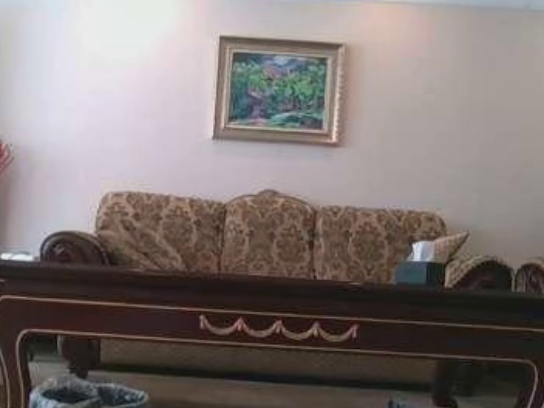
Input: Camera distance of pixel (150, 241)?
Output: approx. 300.5 centimeters
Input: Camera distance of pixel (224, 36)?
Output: approx. 394.1 centimeters
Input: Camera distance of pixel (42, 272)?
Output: approx. 165.5 centimeters
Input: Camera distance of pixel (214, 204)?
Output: approx. 357.7 centimeters
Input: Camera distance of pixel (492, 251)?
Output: approx. 390.8 centimeters
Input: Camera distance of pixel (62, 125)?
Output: approx. 381.0 centimeters
